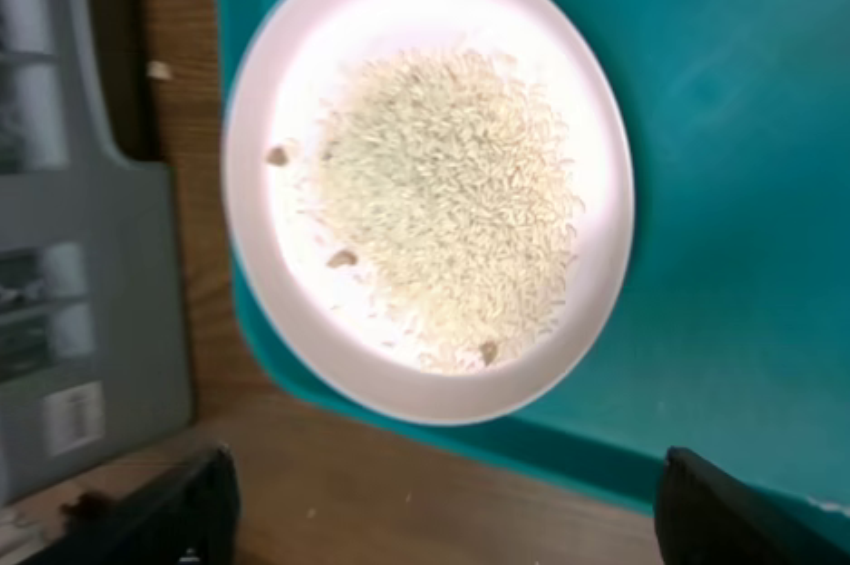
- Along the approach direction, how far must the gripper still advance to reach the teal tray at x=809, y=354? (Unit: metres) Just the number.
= 0.090
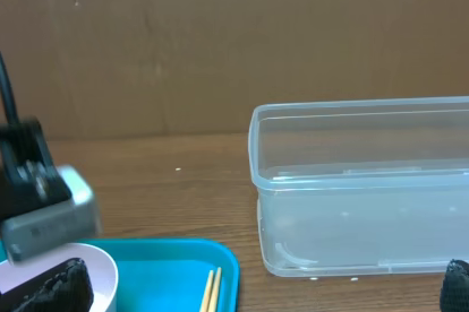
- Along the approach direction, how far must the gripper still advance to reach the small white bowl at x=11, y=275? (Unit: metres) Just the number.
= 0.148
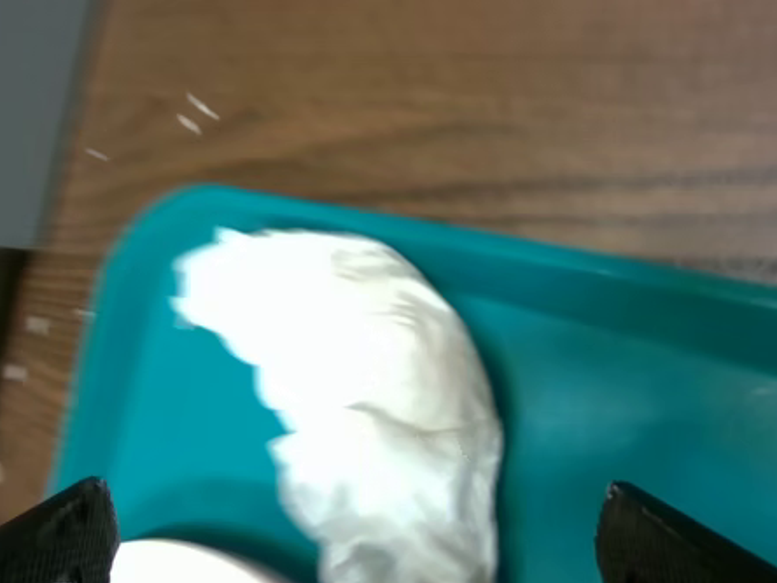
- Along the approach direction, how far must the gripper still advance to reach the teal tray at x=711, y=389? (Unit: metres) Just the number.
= 0.039
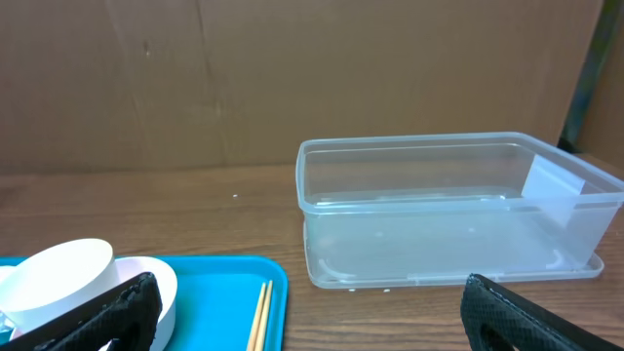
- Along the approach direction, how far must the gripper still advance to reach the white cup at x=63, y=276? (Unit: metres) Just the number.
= 0.114
